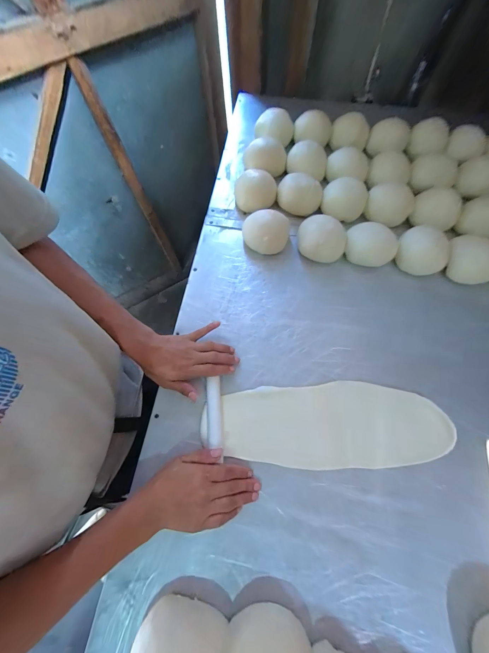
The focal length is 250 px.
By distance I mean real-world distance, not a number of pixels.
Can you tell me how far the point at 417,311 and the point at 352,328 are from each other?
0.387 ft

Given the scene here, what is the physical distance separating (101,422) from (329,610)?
1.225 feet

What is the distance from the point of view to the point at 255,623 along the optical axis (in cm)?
30.4

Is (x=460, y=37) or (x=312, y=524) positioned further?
(x=460, y=37)

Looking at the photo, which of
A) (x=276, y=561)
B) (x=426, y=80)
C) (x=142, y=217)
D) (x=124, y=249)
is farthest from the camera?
(x=124, y=249)

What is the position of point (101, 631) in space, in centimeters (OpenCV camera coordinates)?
(-18.1, 38.6, 31.3)

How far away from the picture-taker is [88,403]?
0.27 metres

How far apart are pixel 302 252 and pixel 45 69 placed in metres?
0.71

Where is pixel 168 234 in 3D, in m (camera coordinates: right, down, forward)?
(-0.352, -0.426, 1.147)

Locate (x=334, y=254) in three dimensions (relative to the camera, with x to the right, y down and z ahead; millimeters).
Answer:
(180, -144, 494)

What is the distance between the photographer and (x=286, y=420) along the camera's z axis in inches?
15.41

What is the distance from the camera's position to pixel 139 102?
30.24 inches

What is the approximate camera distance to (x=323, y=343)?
444mm

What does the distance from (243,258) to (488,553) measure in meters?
0.58

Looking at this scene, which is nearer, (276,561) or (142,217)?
(276,561)

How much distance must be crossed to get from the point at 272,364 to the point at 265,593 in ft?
0.99

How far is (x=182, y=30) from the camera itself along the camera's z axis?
60.9 cm

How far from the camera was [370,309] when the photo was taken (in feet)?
1.51

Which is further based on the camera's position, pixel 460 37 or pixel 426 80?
pixel 426 80

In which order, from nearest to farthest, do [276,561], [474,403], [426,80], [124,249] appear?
[276,561], [474,403], [426,80], [124,249]

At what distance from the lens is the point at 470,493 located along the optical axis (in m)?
0.36

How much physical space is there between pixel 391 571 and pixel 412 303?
400 millimetres

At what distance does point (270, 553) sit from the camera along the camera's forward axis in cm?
33.8
